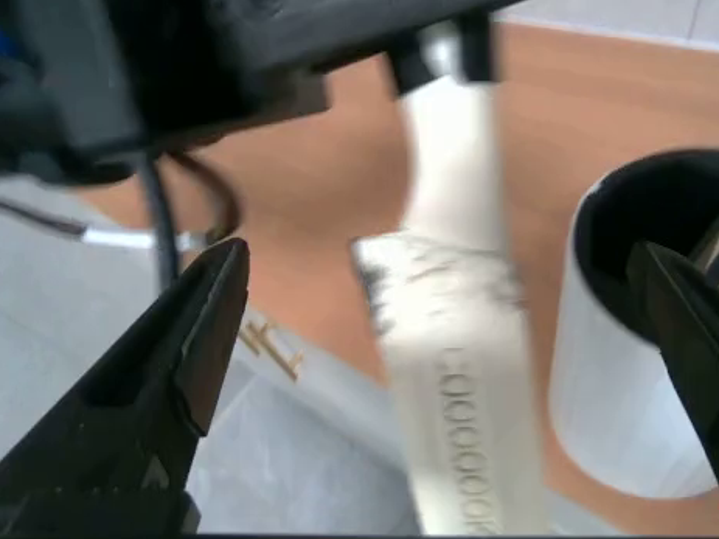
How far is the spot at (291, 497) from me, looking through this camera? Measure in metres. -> approx. 1.306 metres
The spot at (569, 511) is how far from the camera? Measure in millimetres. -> approx. 368 millimetres
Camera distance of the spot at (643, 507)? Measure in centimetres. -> approx. 34.5 centimetres
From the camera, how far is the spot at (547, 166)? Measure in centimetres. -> approx. 60.1 centimetres
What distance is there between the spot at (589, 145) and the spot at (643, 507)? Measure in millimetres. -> approx. 430 millimetres
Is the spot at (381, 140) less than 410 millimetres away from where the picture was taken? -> no
